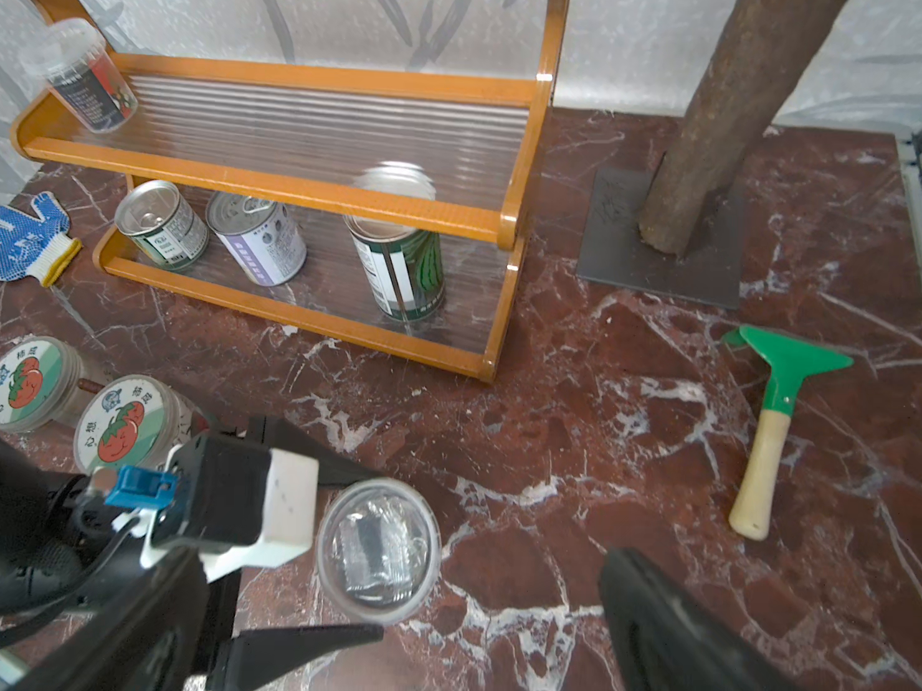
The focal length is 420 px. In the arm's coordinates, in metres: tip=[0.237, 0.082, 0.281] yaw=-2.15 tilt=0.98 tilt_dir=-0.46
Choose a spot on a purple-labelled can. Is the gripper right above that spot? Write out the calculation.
Purple-labelled can: pixel (254, 226)
Going straight down, the gripper lands at: (462, 573)
Offset right in the picture ≈ -0.176 m
Offset up in the picture ≈ 0.269 m
Picture right, in the arm's axes = (cos(yaw), sin(yaw)) = (cos(-2.15), sin(-2.15)) = (-0.547, -0.837)
Picture up, in the arm's axes = (-sin(yaw), cos(yaw)) = (0.837, -0.547)
Move = offset right × picture right + offset up × picture up = -0.176 × (-0.547, -0.837) + 0.269 × (0.837, -0.547) = (0.321, 0.000) m
New position = tip + move = (0.237, 0.082) + (0.321, 0.000) = (0.558, 0.082) m
Length of the move = √(0.321² + 0.000²) = 0.321 m
Lined up (within 0.02 m)? 0.321 ≥ 0.02, so no
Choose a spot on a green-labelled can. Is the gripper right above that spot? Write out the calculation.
Green-labelled can: pixel (399, 253)
Going straight down, the gripper lands at: (462, 573)
Offset right in the picture ≈ -0.031 m
Offset up in the picture ≈ 0.204 m
Picture right, in the arm's axes = (cos(yaw), sin(yaw)) = (cos(-2.15), sin(-2.15)) = (-0.547, -0.837)
Picture up, in the arm's axes = (-sin(yaw), cos(yaw)) = (0.837, -0.547)
Move = offset right × picture right + offset up × picture up = -0.031 × (-0.547, -0.837) + 0.204 × (0.837, -0.547) = (0.188, -0.086) m
New position = tip + move = (0.237, 0.082) + (0.188, -0.086) = (0.425, -0.004) m
Length of the move = √(0.188² + (-0.086)²) = 0.207 m
Lined up (within 0.02 m)? 0.207 ≥ 0.02, so no
